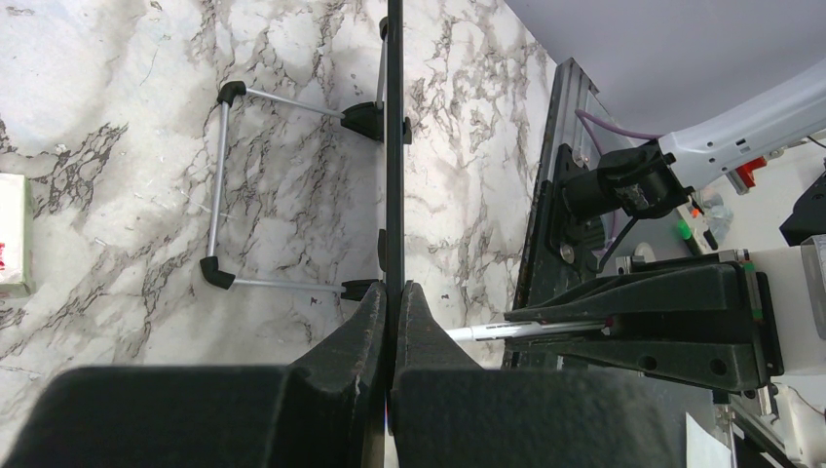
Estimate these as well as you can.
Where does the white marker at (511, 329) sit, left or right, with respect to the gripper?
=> right
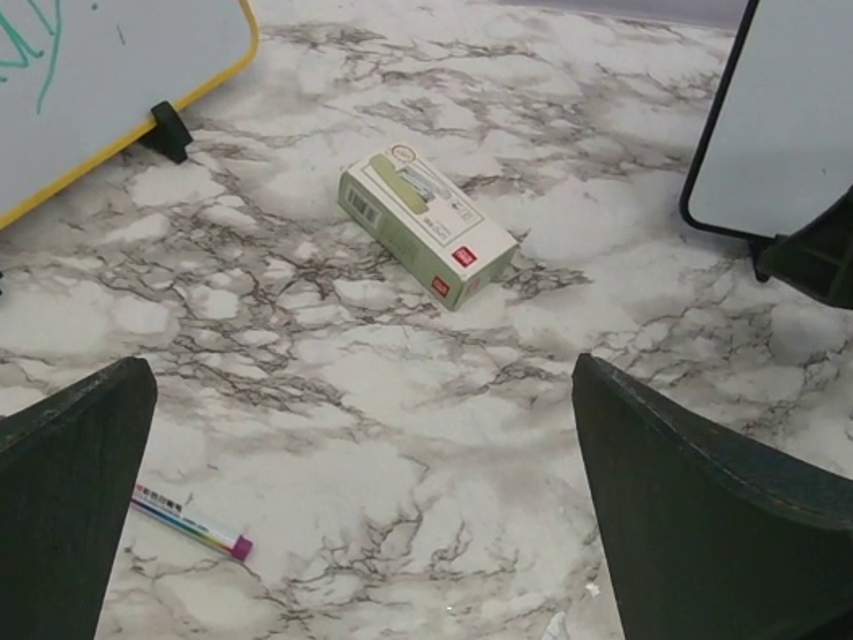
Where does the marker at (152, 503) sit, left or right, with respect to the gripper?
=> left
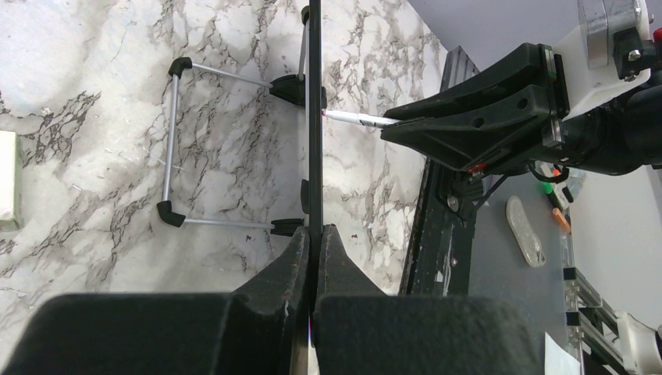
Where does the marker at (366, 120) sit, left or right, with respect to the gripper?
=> right
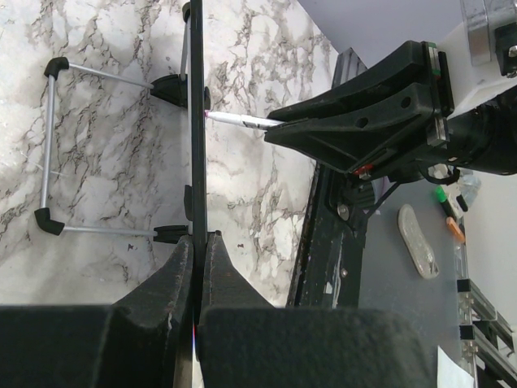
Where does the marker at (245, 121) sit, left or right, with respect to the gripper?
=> right
